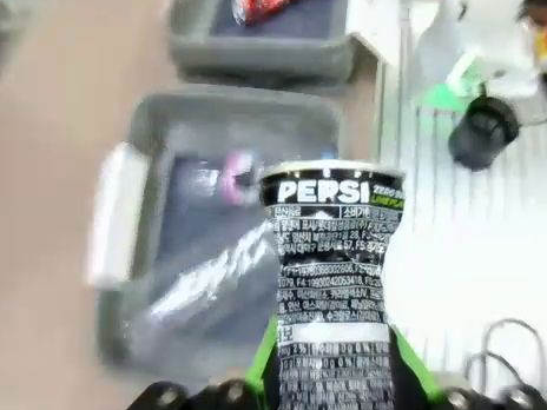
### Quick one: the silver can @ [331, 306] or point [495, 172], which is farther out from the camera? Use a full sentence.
Between the silver can @ [331, 306] and point [495, 172], the one that lies farther from the camera is point [495, 172].

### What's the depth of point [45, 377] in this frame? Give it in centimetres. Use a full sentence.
Point [45, 377] lies at roughly 45.8 cm from the camera.

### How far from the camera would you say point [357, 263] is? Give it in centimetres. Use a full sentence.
The camera is separated from point [357, 263] by 13.1 cm.

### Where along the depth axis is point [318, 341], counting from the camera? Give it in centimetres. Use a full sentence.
In camera coordinates, point [318, 341] has a depth of 12.1 cm.

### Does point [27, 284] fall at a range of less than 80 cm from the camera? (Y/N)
Y

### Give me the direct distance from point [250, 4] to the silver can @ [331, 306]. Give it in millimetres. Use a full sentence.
The distance separating point [250, 4] and the silver can @ [331, 306] is roughly 501 mm.

